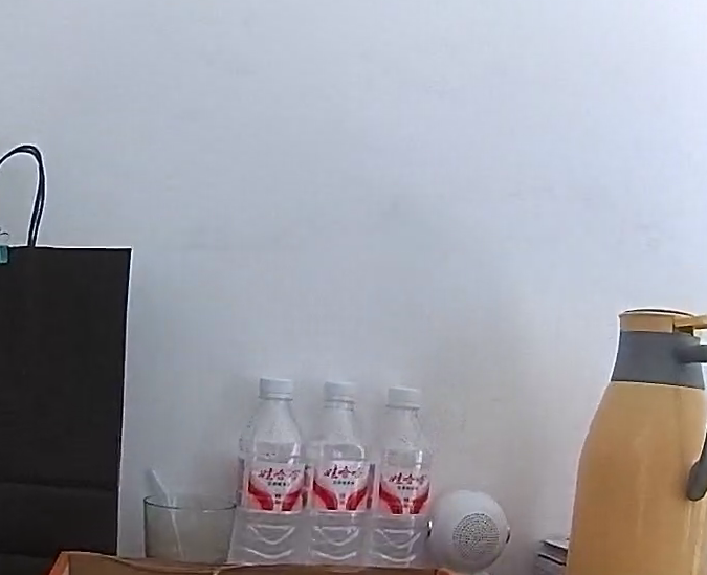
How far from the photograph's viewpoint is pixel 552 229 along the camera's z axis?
0.87 meters

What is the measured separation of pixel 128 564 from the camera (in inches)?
23.33

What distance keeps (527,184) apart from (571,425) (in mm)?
269

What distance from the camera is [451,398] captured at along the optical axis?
0.81 meters

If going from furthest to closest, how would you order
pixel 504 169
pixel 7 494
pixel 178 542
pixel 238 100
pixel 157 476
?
pixel 504 169 → pixel 238 100 → pixel 157 476 → pixel 178 542 → pixel 7 494

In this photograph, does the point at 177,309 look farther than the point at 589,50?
No

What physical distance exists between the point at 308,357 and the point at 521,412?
0.798 ft

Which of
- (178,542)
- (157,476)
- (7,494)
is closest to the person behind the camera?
(7,494)

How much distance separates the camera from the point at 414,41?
0.85 m

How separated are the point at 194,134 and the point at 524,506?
525mm

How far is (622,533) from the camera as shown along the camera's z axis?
62.7cm

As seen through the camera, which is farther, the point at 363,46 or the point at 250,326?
the point at 363,46

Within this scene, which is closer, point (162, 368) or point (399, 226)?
point (162, 368)

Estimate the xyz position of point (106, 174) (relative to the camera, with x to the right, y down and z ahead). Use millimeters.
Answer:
(-240, -118, 749)

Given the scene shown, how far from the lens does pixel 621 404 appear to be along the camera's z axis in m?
0.67

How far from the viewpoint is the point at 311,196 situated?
2.622 feet

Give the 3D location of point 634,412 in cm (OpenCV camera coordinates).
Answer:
(25.0, 9.9, 65.5)

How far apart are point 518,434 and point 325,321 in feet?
0.81

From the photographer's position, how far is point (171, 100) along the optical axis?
77.4 centimetres

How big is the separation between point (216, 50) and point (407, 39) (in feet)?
0.69

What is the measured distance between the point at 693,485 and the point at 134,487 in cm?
52.0

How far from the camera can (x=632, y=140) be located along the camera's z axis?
912mm

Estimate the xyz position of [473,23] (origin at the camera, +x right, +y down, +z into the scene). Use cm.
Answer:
(14.8, -30.9, 87.3)
